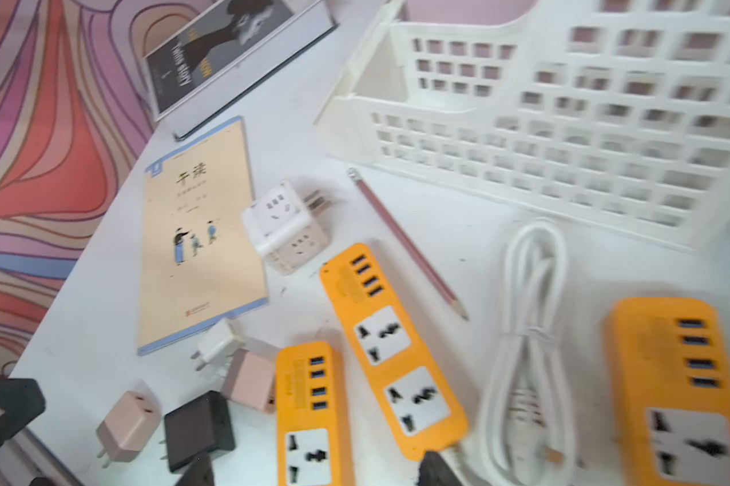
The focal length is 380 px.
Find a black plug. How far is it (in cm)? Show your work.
Pixel: (199, 423)
Edge pixels: (166, 442), (229, 417)
Span in pixels = √((229 - 166)² + (442 - 417)²) = 68 px
Actual span ≈ 5.7 cm
Distance from the camera = focal length · actual span / span in pixels = 380 · 5.7 / 68 = 31.9 cm
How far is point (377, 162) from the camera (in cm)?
38.1
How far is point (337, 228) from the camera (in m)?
0.39
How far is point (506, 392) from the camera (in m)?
0.25
